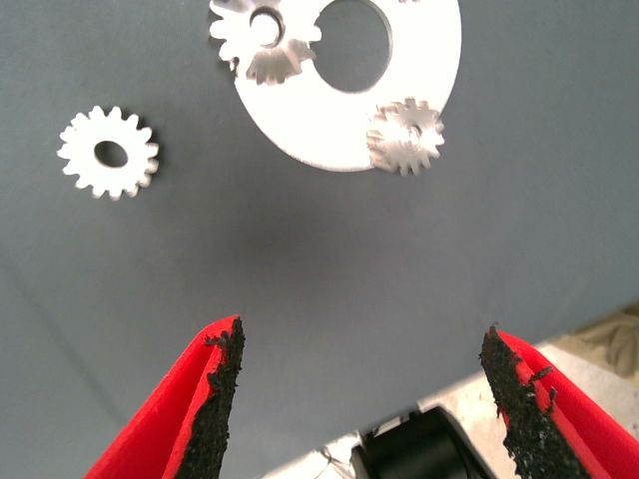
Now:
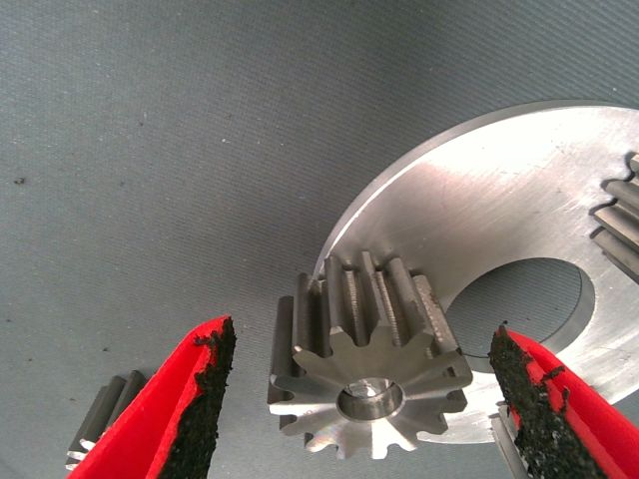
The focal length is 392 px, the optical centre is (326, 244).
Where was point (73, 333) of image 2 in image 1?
[64, 62]
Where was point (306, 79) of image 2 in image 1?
out of view
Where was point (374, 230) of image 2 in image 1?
out of view
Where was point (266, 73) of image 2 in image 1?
out of view
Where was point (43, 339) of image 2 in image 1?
[39, 67]
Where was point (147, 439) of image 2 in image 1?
on the gripper
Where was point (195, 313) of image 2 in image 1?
[155, 44]
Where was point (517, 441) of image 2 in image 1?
on the gripper
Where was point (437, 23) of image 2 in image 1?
out of view
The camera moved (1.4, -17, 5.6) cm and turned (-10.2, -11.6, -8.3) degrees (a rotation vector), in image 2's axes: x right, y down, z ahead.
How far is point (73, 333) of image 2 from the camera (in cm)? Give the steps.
In image 1: (64, 62)
Lens distortion: small
Without the rotation = (64, 62) rotated by (10.2, 11.6, 8.3) degrees = (178, -38)
Parallax in y = -38 − 333 = -371 px
Pixels from centre = -38 − 244 = -282 px
Depth = (focal length × move down − pixels from centre × move ahead) / parallax = (392 × (-17) − (-282) × 5.6) / (-371) = (-6664 − (-1579.2)) / (-371) = -5084.8 / (-371) = 13.7 cm
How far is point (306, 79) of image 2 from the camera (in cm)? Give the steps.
In image 1: out of view, so can't triangulate
Depth by eye ≈ 9.6 cm
